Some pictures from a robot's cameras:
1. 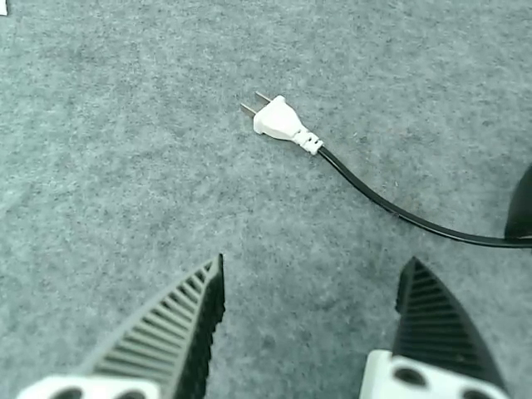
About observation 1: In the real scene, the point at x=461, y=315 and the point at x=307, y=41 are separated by 16.3 cm, point to point.
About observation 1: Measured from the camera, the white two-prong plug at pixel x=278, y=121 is 18.0 cm away.
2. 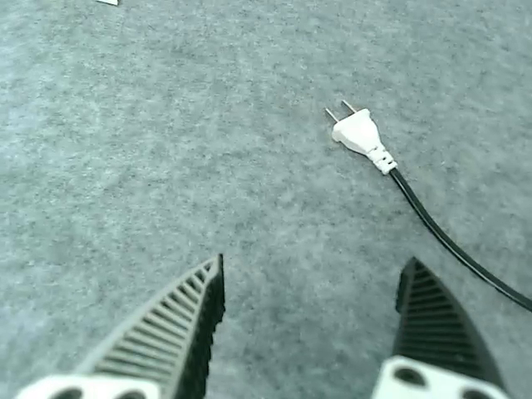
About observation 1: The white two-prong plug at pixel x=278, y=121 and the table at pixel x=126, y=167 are 7.5 cm apart.
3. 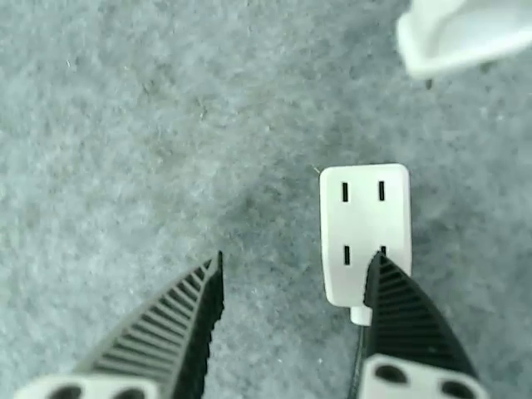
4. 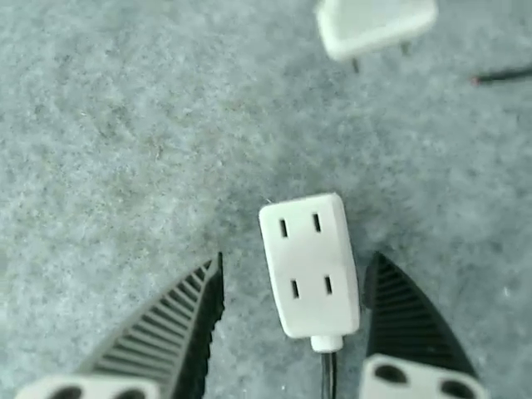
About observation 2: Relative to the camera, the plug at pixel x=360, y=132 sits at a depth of 18.5 cm.
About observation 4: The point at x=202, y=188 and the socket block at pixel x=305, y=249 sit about 4.8 cm from each other.
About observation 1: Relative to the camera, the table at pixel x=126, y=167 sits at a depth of 17.7 cm.
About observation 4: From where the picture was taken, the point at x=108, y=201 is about 16.0 cm away.
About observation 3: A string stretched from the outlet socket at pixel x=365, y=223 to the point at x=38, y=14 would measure 16.9 cm.
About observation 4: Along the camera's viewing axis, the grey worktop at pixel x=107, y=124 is 16.2 cm out.
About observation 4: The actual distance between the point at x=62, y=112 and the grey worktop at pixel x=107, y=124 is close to 2.3 cm.
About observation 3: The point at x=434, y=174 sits 12.9 cm from the camera.
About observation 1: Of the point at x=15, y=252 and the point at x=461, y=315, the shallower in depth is the point at x=461, y=315.
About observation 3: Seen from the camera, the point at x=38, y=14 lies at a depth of 17.0 cm.
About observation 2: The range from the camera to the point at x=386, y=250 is 17.2 cm.
